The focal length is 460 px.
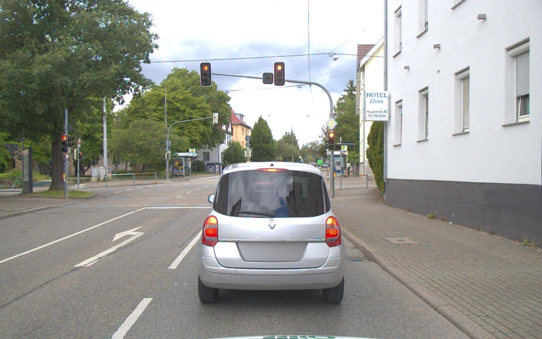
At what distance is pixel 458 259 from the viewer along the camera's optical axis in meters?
7.15

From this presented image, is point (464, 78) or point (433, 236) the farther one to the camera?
point (464, 78)

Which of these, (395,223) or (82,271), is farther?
(395,223)

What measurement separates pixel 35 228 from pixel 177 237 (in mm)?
4676

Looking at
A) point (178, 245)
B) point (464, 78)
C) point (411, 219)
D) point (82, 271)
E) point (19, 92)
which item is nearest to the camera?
point (82, 271)

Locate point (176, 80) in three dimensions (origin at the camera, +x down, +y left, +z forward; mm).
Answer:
(-12319, 14918, 68698)

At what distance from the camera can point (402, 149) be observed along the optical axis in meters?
15.0

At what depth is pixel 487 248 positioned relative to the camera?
25.9ft

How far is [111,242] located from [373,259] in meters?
5.28

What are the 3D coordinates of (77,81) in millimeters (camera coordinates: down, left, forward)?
(-3927, 9515, 21942)

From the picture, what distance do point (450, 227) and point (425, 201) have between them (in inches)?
109

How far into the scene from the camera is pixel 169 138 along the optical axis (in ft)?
164

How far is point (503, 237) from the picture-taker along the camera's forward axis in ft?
28.8

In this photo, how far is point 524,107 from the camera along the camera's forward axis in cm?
882

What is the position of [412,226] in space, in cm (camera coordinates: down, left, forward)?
(134, -324, 1075)

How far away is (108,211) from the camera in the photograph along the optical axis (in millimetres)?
16129

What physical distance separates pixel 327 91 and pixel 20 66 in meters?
15.2

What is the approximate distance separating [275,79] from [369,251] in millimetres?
14346

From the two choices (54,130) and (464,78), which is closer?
(464,78)

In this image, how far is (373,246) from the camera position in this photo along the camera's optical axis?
8263 millimetres

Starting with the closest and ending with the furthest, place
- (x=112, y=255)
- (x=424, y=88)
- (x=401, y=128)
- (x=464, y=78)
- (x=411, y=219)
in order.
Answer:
(x=112, y=255) → (x=464, y=78) → (x=411, y=219) → (x=424, y=88) → (x=401, y=128)

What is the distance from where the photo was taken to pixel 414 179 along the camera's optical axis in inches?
548

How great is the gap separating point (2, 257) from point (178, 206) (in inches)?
367
